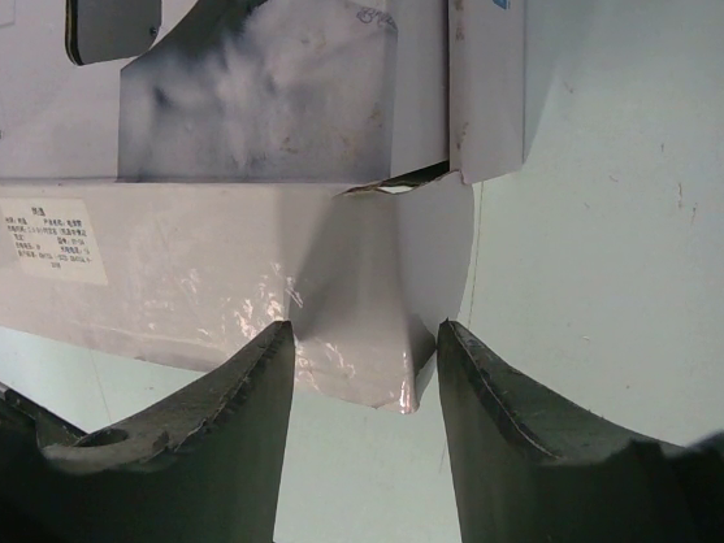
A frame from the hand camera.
> Please tell me the depth of pixel (256, 166) as seen from the camera. Use cm.
14.3
> Is pixel (395, 20) nearer than 9 cm to the camera or not? Yes or no?
no
> What distance separates pixel (424, 499) from the camera? Use cm.
26.0
> Could you check if pixel (82, 98) is closer to the camera than 12 cm? Yes or no?
no
> For this image, determine the depth of pixel (12, 333). Use cm.
42.0
> Estimate the true distance between pixel (12, 333) and pixel (376, 133). Use cm.
40.3
> How much more depth does pixel (572, 39) have than pixel (376, 133)? Use cm.
5.9
